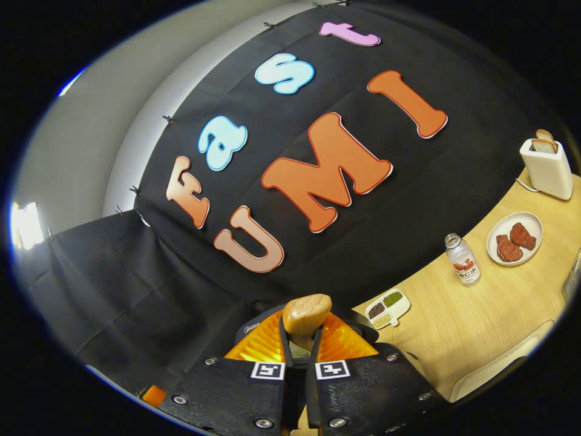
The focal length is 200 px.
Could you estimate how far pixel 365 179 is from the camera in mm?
569

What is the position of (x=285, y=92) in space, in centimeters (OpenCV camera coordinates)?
(-2.1, -50.3, 54.2)

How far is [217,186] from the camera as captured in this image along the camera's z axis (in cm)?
75.6

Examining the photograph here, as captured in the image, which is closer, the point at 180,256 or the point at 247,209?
the point at 247,209

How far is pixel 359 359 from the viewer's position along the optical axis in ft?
0.200

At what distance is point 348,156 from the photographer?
561mm

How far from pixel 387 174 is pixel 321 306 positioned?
1.860 feet

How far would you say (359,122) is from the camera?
511 millimetres

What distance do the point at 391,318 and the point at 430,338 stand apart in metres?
0.186

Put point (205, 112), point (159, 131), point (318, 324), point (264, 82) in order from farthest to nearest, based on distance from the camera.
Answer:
point (159, 131) → point (205, 112) → point (264, 82) → point (318, 324)

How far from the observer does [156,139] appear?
82.1 centimetres

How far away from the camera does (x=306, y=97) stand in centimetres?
53.0

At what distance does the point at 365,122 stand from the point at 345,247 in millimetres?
499

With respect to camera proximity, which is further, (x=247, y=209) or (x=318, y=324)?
(x=247, y=209)

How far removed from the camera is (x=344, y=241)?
666 millimetres

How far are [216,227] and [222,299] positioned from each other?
0.442 m

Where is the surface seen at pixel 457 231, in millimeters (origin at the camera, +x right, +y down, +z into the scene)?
(611, 52, 507)

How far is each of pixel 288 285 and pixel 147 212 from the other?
0.992 metres

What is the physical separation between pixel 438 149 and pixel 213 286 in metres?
1.228

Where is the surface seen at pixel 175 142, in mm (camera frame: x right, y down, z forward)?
(-568, -423, 757)

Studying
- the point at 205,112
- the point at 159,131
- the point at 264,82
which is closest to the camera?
the point at 264,82

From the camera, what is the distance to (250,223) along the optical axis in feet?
2.496

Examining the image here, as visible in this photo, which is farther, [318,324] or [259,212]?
[259,212]
